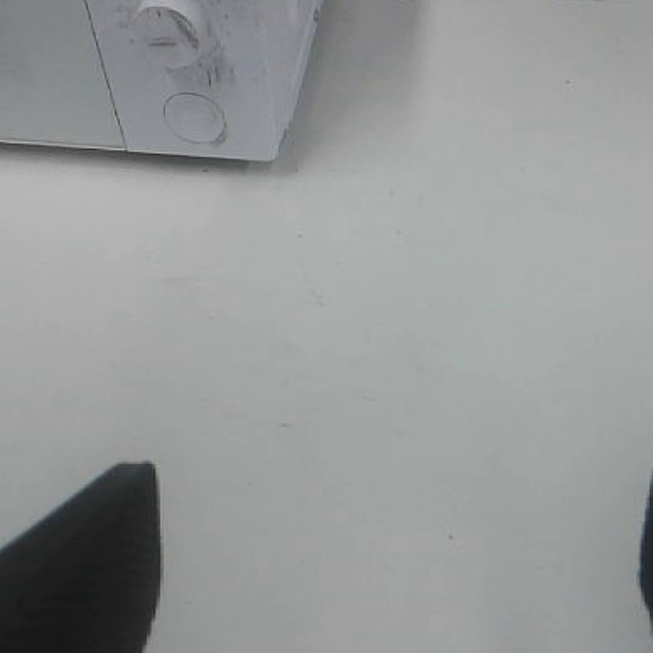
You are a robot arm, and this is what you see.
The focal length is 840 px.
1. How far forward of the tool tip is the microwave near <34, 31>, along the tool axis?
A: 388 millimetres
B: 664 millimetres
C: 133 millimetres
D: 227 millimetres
A
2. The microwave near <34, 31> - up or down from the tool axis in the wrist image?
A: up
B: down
A
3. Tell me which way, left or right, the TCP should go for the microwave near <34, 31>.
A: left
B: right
A
